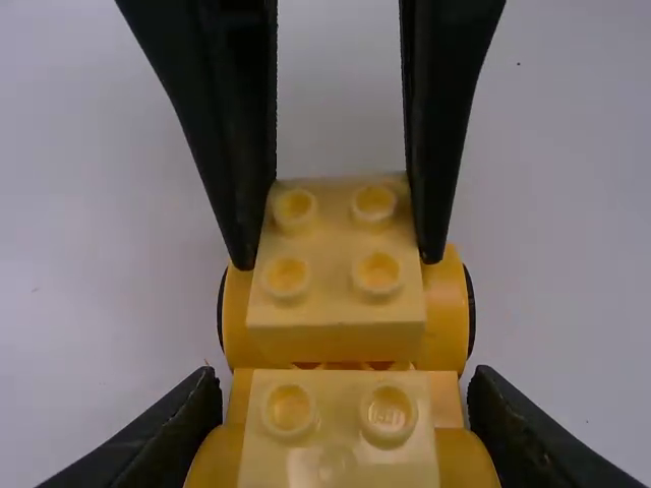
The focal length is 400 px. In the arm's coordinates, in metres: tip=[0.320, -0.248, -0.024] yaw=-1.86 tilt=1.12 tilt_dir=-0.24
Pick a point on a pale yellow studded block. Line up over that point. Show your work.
Pale yellow studded block: at (338, 447)
Going straight down, the gripper lands at: (336, 391)
Offset right in the picture ≈ 0.002 m
Offset up in the picture ≈ -0.017 m
Picture right, in the arm's axes = (cos(yaw), sin(yaw)) = (cos(-1.86), sin(-1.86)) = (-0.285, -0.958)
Picture up, in the arm's axes = (-sin(yaw), cos(yaw)) = (0.958, -0.285)
Move = offset right * picture right + offset up * picture up = 0.002 * (-0.285, -0.958) + (-0.017) * (0.958, -0.285) = (-0.017, 0.003) m
Goal = tip + move = (0.320, -0.248) + (-0.017, 0.003) = (0.303, -0.245) m
Length of the move = sqrt((-0.017)^2 + 0.003^2) = 0.017 m
Lined up to begin with (within 0.02 m)? 0.017 < 0.02, so yes
